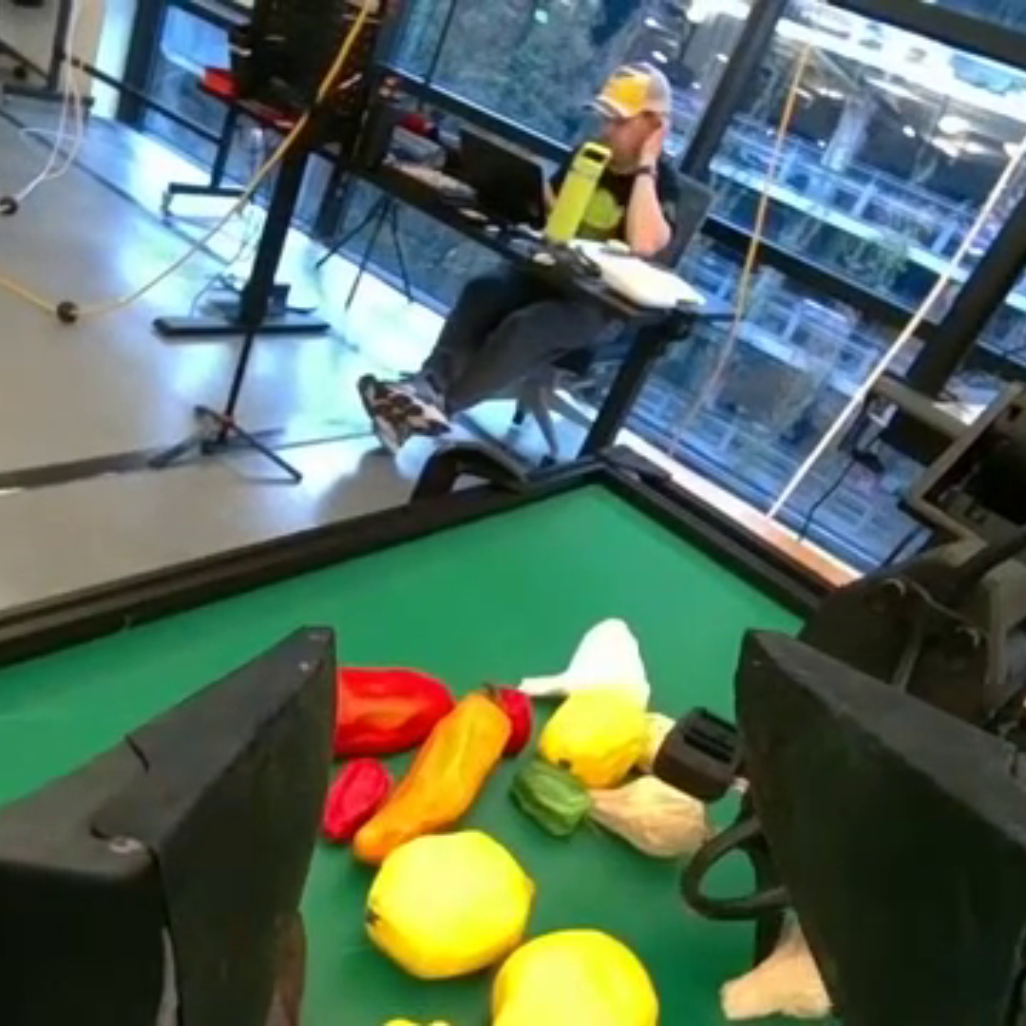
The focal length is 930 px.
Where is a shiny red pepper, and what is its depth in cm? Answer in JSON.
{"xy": [511, 699], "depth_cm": 48.5}
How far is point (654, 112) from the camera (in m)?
2.212
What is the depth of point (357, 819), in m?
0.387
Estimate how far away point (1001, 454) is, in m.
0.304
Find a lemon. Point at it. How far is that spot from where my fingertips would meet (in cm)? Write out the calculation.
Where the fingertips would meet: at (527, 682), depth ≈ 11.0 cm
Lemon: at (448, 907), depth ≈ 33.5 cm
Ahead = object depth - fingertip depth = 33.5 - 11.0 = 22.5 cm
Right of the fingertips ≈ -0.8 cm
Down from the fingertips ≈ 12.2 cm
Distance = sqrt(ahead^2 + right^2 + down^2) = sqrt(22.5^2 + (-0.8)^2 + 12.2^2) = 25.6 cm
